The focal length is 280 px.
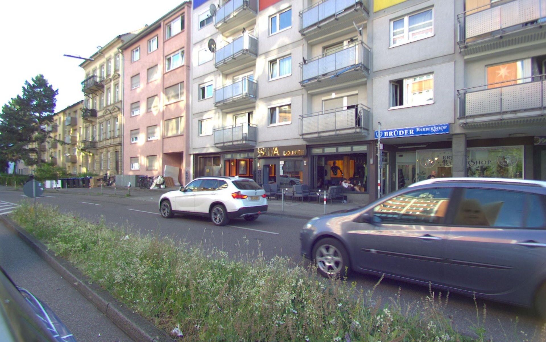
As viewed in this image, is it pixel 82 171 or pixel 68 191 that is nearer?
pixel 68 191

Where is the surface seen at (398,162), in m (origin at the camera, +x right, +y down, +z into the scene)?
(7.38, -0.43, 16.09)

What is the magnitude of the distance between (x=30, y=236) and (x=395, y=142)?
14.9 meters

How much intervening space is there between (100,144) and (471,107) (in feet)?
129

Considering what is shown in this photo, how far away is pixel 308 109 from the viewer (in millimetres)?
16206

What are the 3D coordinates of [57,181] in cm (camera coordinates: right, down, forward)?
(-2390, 129, 3214)

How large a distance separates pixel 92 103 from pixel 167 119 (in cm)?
2054

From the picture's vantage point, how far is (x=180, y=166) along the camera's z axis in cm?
2729

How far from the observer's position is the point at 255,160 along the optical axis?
19.0 meters

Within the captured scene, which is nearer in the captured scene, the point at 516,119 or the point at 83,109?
the point at 516,119

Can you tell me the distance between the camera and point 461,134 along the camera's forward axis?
11.5 metres

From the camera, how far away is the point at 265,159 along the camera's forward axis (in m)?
18.3

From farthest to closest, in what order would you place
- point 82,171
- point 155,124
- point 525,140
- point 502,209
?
point 82,171
point 155,124
point 525,140
point 502,209

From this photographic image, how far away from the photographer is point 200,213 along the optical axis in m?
9.20

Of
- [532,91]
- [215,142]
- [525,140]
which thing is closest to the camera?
[532,91]

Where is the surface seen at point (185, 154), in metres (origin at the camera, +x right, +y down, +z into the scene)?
(-6.91, -1.24, 23.44)

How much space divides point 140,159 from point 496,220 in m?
30.8

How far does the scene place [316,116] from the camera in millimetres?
14728

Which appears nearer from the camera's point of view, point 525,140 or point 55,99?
point 525,140

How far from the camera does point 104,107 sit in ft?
117

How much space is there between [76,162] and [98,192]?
20.7 m

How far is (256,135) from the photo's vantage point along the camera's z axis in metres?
18.6

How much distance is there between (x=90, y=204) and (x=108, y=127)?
880 inches
